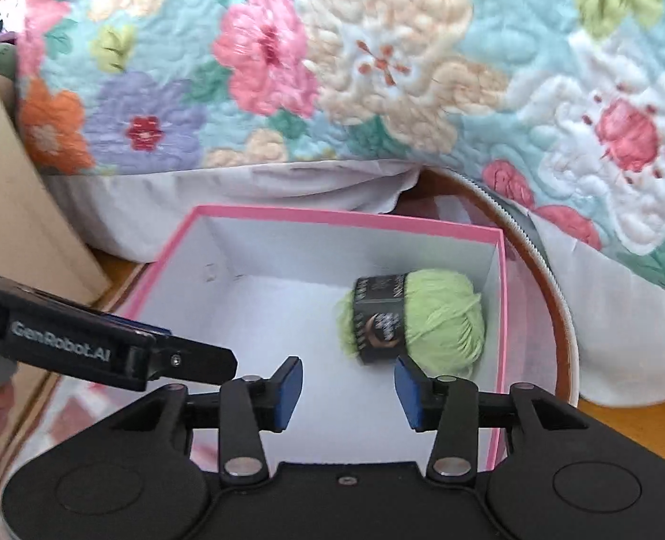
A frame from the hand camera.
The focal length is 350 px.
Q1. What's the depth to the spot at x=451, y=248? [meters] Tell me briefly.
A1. Looks like 0.282 m.

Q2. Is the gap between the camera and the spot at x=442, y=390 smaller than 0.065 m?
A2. no

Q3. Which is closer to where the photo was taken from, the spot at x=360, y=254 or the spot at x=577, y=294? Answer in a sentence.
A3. The spot at x=577, y=294 is closest.

